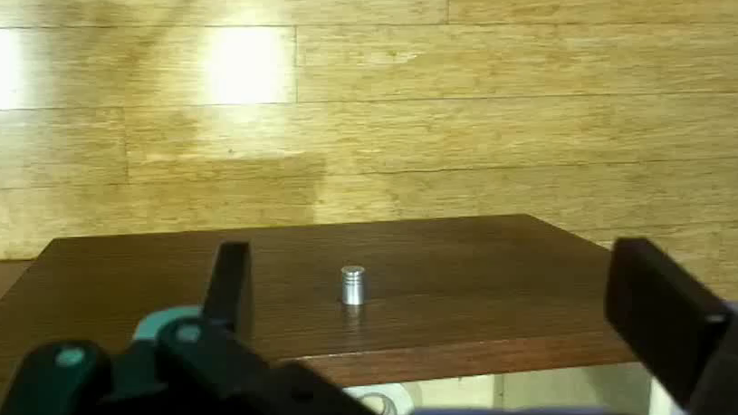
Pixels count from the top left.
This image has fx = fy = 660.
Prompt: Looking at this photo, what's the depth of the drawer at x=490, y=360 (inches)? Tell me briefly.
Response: The camera depth at the drawer at x=490, y=360 is 12.3 inches.

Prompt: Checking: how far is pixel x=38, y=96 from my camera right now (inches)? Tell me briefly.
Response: Pixel x=38, y=96 appears at a camera distance of 42.5 inches.

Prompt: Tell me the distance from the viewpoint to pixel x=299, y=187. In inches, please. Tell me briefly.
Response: In camera coordinates, pixel x=299, y=187 has a depth of 48.0 inches.

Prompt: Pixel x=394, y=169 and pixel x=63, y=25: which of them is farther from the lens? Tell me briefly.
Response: For pixel x=394, y=169 versus pixel x=63, y=25, the deeper object is pixel x=394, y=169.

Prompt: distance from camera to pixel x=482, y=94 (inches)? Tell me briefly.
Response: The image puts pixel x=482, y=94 at a depth of 49.8 inches.

